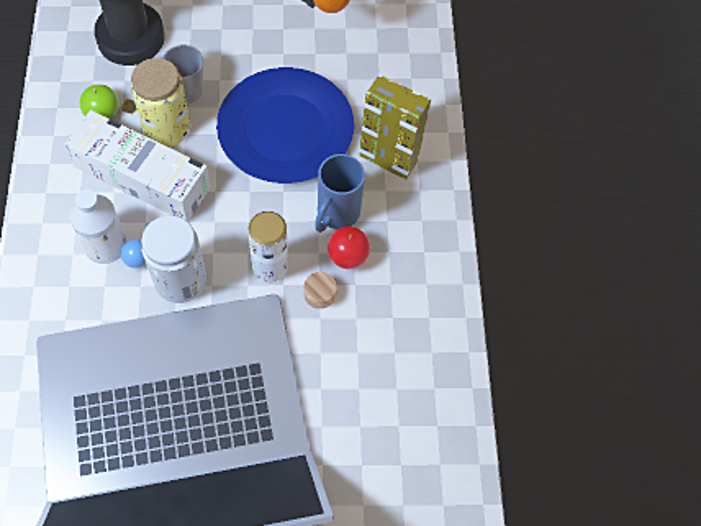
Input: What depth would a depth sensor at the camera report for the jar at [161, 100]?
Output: 1.36 m
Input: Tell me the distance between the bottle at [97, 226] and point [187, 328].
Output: 0.19 m
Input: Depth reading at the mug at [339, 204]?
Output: 1.35 m
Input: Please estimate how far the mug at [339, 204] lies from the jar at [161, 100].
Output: 0.31 m
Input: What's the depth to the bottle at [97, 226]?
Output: 1.29 m
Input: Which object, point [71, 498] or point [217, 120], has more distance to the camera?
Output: Point [217, 120]
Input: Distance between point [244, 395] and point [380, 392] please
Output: 0.19 m
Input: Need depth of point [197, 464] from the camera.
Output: 1.26 m
